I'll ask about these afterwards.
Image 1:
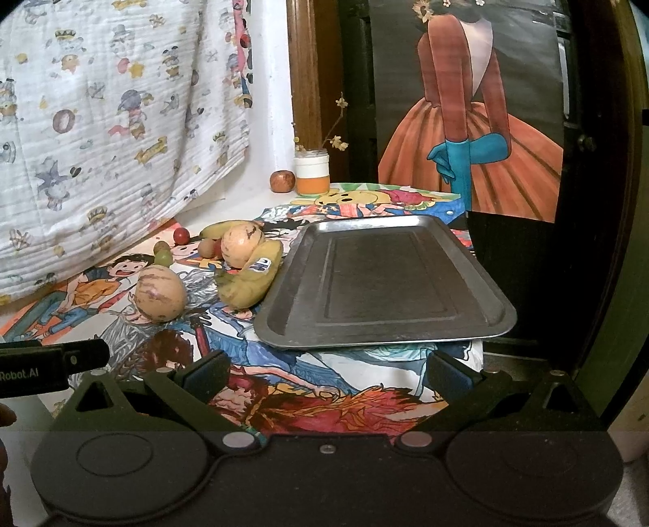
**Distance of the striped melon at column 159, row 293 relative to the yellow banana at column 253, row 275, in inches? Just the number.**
3.4

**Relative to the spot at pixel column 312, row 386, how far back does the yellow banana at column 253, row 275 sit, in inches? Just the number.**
3.1

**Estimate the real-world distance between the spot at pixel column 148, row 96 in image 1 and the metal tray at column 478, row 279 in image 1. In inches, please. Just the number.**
21.1

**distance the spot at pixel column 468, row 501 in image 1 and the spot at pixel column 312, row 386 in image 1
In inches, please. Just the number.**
6.3

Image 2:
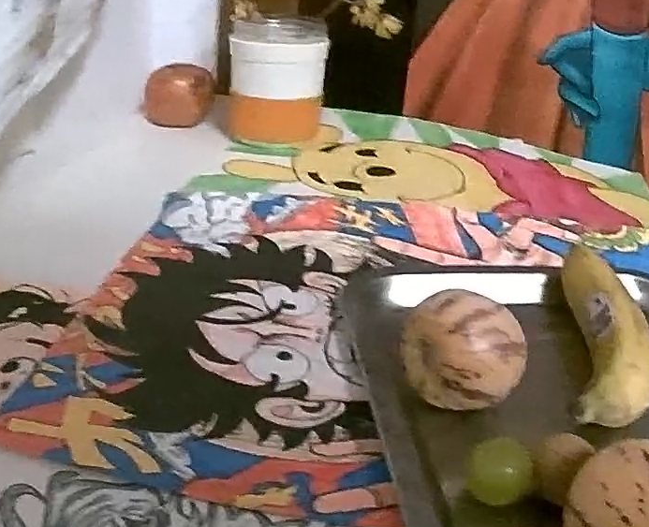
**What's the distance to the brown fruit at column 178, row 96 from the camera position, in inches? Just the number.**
24.3

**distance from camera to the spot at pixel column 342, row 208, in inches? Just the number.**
17.6

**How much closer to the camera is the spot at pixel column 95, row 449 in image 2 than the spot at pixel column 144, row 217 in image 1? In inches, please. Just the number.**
7.2

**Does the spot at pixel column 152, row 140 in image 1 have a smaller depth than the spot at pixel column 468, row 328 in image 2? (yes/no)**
No.

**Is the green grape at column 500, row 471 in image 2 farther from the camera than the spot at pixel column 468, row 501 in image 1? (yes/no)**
Yes.

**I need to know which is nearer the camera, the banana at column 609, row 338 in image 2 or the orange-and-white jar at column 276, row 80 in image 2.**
banana

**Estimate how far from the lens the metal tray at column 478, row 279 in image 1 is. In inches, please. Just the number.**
10.3

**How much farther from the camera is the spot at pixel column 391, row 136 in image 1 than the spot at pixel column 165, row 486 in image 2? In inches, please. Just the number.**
24.7

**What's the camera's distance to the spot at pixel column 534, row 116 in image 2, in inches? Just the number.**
33.8

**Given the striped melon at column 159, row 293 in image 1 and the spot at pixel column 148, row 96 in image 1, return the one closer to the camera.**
striped melon at column 159, row 293 in image 1

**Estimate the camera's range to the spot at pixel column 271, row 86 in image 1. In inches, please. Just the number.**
27.8

